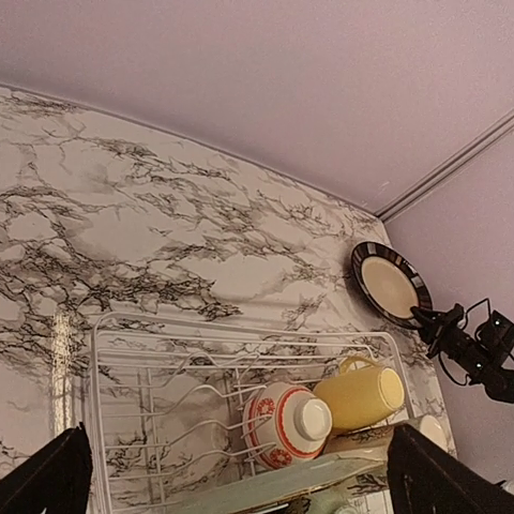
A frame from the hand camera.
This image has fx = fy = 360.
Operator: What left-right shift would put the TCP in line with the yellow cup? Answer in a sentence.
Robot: It comes to 14.5 centimetres to the right.
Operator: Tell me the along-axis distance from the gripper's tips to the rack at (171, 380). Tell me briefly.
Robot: 23.0 centimetres in the pointing direction.
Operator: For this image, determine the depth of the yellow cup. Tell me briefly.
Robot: Depth: 38.8 centimetres.
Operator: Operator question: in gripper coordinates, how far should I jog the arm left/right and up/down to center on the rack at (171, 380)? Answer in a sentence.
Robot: It's 7.1 centimetres to the left and 18.8 centimetres down.
